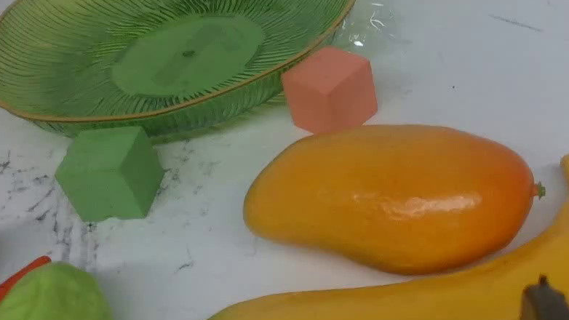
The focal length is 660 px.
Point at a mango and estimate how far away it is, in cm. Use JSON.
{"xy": [405, 196], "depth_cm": 25.6}
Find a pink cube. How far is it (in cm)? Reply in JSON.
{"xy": [328, 84], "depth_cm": 34.7}
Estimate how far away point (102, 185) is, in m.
0.330
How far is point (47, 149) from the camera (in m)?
0.407
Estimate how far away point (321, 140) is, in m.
0.292
